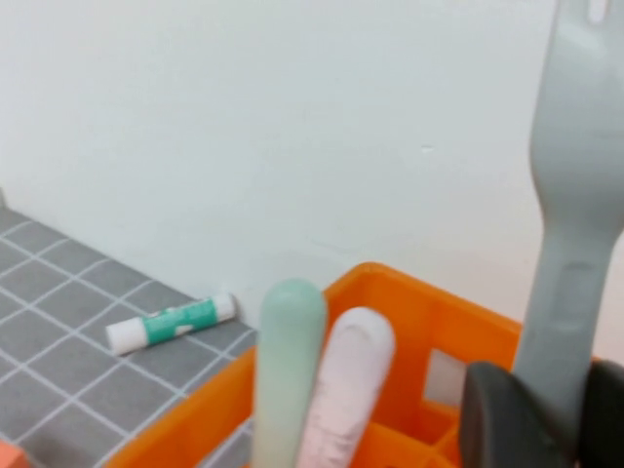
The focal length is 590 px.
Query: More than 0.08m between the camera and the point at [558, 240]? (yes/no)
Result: yes
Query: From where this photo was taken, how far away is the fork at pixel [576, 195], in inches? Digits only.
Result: 4.1
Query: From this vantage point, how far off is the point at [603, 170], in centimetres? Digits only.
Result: 10.2
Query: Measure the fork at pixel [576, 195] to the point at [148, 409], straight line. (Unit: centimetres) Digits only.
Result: 29.3
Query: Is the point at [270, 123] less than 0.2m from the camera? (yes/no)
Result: no
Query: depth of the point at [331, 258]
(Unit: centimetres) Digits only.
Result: 33.2
